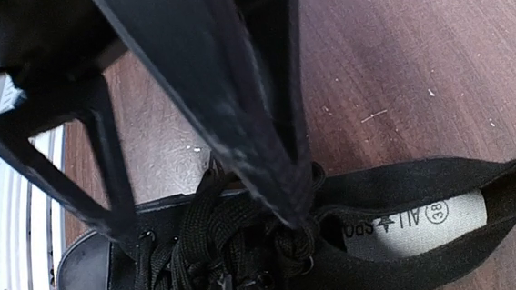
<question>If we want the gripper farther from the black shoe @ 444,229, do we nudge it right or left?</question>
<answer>left</answer>
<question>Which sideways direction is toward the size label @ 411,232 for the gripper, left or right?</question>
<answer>right</answer>
